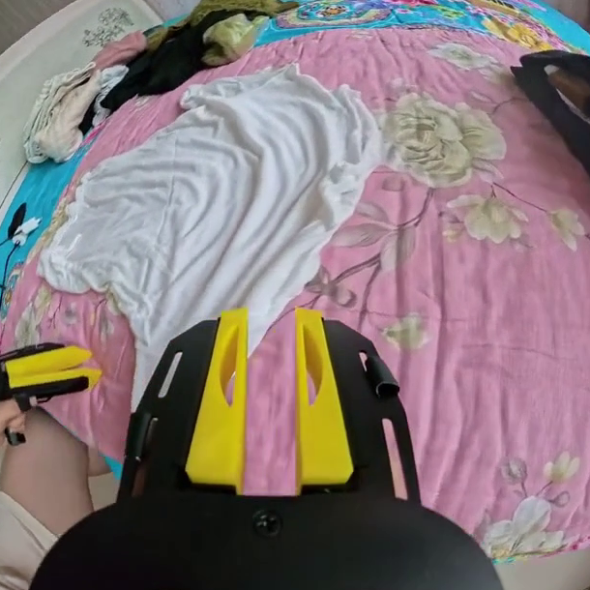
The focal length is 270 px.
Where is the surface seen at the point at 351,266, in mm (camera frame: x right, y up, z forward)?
(53, 27, 251)

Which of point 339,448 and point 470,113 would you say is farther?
point 470,113

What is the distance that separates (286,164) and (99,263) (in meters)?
0.298

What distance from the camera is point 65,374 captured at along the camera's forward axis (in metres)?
0.255

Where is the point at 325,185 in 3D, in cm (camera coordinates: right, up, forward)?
(3.7, 12.5, 29.8)

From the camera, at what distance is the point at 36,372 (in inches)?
9.46

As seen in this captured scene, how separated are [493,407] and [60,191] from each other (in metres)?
0.950

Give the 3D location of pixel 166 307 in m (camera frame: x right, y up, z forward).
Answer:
(-0.142, -0.013, 0.278)

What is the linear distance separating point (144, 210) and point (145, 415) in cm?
37.3

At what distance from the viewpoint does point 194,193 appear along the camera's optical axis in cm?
34.1

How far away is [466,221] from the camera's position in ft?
0.775

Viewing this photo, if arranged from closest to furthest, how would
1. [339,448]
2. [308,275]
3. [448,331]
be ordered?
1. [339,448]
2. [448,331]
3. [308,275]

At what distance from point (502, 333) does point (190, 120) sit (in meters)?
0.542

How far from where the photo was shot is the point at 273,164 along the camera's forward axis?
334 millimetres

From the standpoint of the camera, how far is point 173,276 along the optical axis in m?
0.290

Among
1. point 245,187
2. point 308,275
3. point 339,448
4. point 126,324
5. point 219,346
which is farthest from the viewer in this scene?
point 245,187

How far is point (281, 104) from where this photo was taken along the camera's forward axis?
0.379 metres

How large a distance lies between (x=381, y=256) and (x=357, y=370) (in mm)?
185

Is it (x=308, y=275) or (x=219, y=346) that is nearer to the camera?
(x=219, y=346)

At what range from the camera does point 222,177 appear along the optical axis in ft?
1.129

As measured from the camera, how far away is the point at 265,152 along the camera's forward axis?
1.126 feet

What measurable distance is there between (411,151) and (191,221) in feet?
0.946

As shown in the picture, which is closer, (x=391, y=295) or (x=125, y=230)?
(x=391, y=295)
